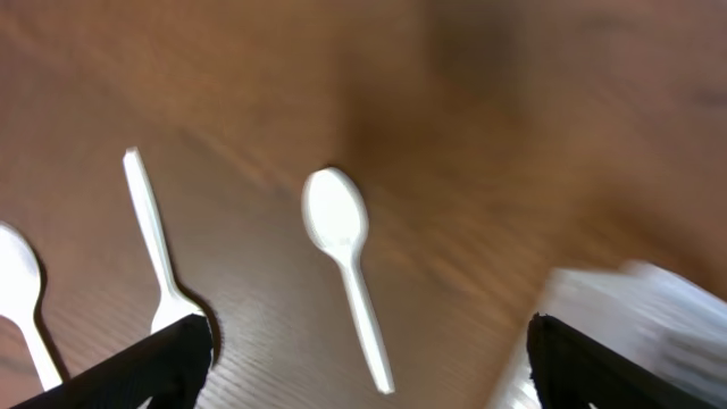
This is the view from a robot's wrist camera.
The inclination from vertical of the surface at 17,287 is 89 degrees.
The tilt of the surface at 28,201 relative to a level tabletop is 0 degrees.
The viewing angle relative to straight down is 7 degrees.
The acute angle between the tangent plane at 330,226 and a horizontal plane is 6 degrees.
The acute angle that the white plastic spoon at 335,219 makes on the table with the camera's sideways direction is 68 degrees.
